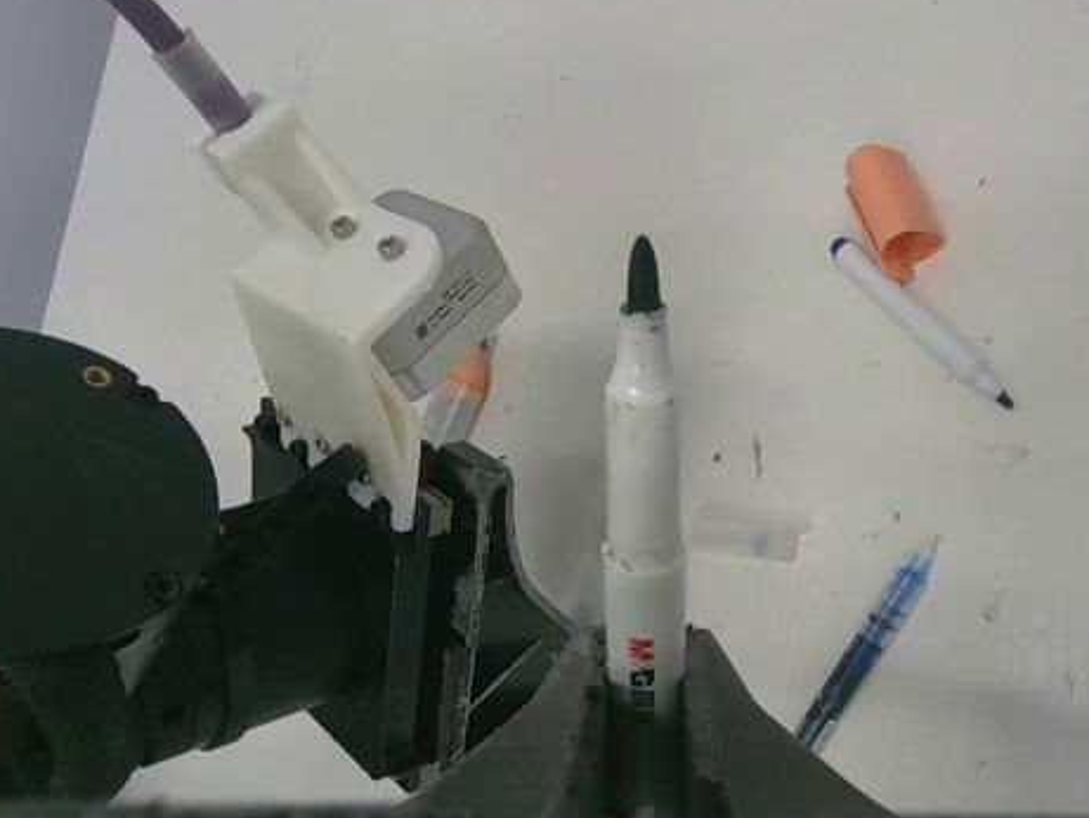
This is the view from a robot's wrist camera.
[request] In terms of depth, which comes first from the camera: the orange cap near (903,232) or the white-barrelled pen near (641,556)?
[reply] the white-barrelled pen
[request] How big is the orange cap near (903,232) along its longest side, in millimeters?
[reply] 41 millimeters
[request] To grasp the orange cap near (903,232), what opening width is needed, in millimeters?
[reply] 21 millimeters
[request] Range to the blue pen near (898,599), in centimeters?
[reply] 28.7 centimeters
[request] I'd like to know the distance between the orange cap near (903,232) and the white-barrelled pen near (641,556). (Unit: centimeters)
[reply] 22.9 centimeters
